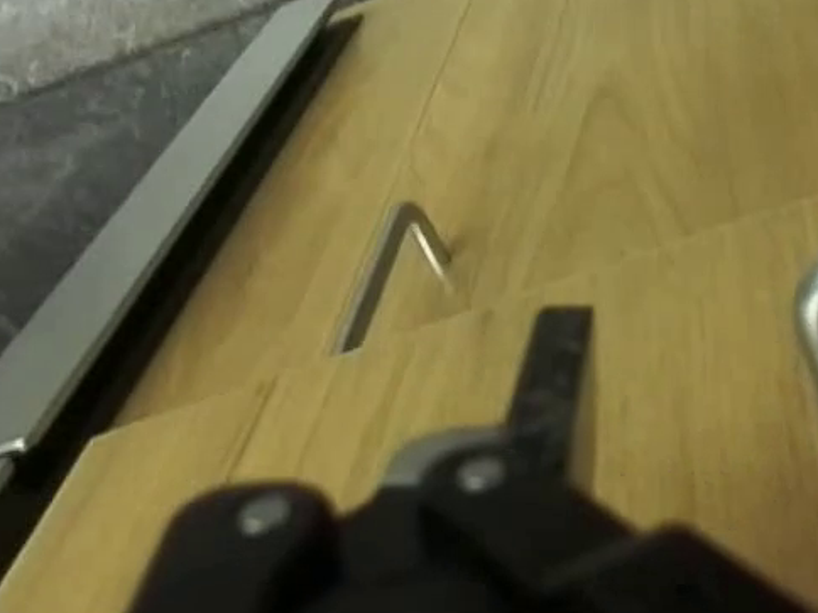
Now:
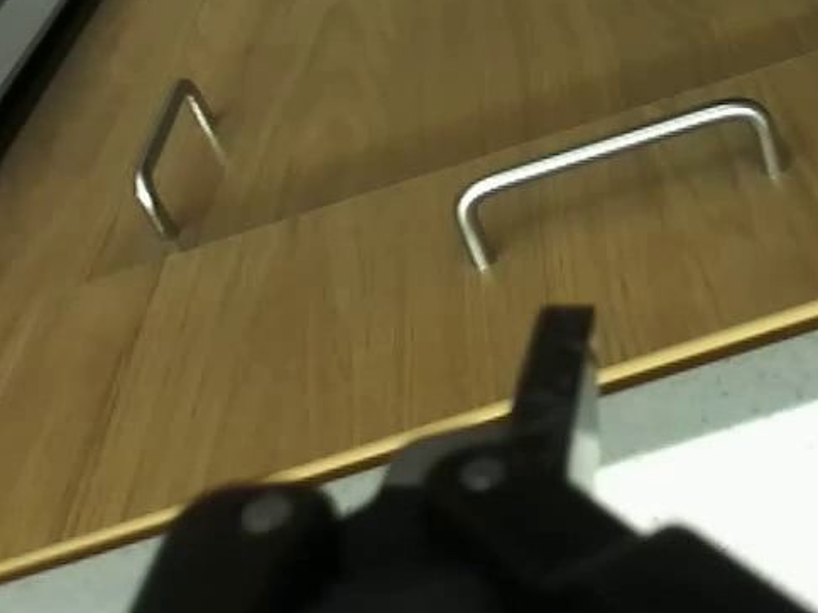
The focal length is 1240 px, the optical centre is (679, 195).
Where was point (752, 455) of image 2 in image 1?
out of view
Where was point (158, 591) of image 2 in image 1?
on the gripper
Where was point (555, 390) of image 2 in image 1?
on the gripper
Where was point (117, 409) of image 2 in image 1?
out of view
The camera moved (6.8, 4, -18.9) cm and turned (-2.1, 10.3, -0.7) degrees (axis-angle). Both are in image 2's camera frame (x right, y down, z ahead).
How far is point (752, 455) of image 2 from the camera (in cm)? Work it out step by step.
Match in image 1: out of view, so can't triangulate
Depth ≈ 32.2 cm
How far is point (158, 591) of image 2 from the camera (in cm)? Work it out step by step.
Match in image 1: it moves with the camera, so can't triangulate
Depth ≈ 9.9 cm
